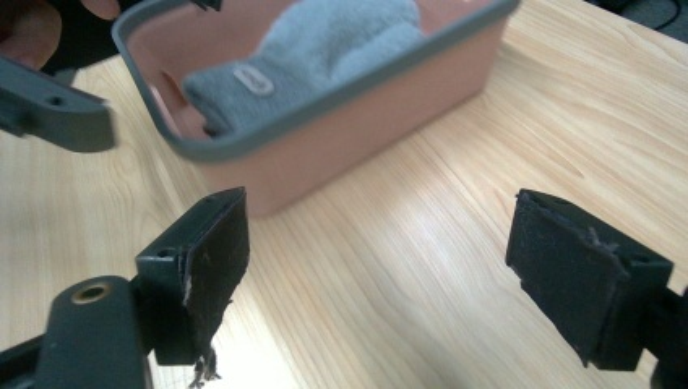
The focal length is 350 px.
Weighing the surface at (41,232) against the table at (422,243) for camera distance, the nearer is the table at (422,243).
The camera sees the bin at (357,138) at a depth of 24.6 cm.
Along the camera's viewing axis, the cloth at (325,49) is 27.8 cm out.
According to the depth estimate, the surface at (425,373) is 19.0 cm from the camera.
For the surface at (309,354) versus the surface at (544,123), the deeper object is the surface at (544,123).
